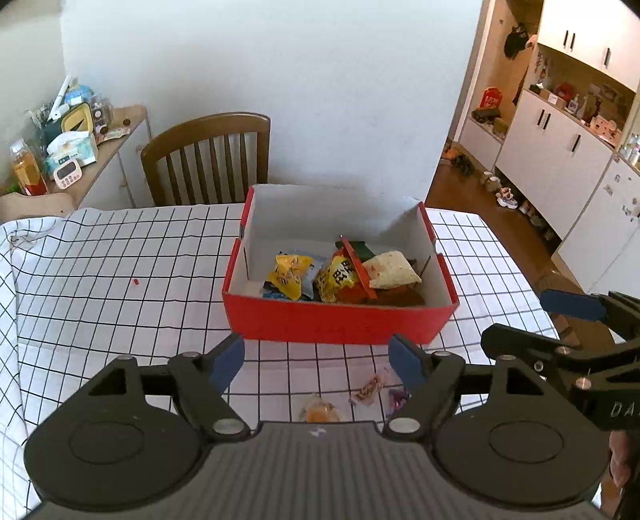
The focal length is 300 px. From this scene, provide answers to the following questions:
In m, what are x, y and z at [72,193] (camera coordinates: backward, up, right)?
(-0.527, 0.173, -0.586)

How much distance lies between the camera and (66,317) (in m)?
0.359

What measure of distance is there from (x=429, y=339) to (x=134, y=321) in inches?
16.90

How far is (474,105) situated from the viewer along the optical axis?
93.27 inches

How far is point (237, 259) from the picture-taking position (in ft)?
1.184

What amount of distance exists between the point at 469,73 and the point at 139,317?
3132 mm

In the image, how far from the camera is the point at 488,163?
2.288 m

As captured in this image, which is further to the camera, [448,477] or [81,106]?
[81,106]

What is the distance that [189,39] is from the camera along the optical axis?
2.404 ft

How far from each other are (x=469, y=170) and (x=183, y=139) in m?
2.415

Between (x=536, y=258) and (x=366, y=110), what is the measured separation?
1647 millimetres

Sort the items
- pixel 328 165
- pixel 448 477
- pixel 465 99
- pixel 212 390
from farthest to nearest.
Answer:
pixel 465 99, pixel 328 165, pixel 212 390, pixel 448 477

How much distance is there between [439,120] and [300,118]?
0.598 meters

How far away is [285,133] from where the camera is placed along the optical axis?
1090 mm

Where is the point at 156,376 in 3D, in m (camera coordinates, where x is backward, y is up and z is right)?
(-0.081, -0.035, -0.051)

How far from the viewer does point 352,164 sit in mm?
1245

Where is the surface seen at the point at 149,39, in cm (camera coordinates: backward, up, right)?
(-68.6, 78.2, -57.6)

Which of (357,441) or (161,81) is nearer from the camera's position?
(357,441)

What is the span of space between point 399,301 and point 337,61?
0.915 meters

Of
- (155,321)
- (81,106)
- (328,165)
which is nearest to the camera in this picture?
(155,321)

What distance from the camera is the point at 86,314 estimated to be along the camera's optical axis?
1.217 ft

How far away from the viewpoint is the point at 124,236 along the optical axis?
1.608 feet

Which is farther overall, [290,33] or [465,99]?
[465,99]
